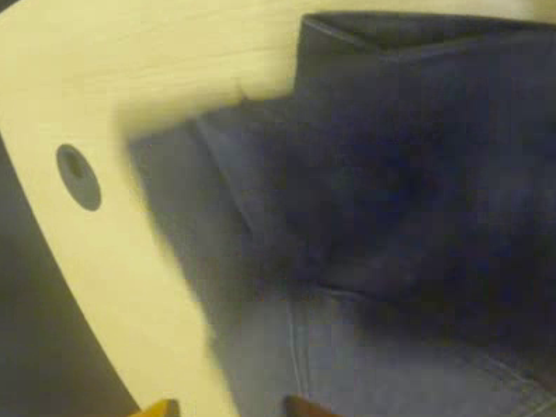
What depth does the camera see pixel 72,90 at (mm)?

approx. 255 mm

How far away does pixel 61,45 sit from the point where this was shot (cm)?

approx. 23.7 cm

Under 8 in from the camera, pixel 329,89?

yes

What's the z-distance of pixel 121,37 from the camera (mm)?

approx. 206 mm

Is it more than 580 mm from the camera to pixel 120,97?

no

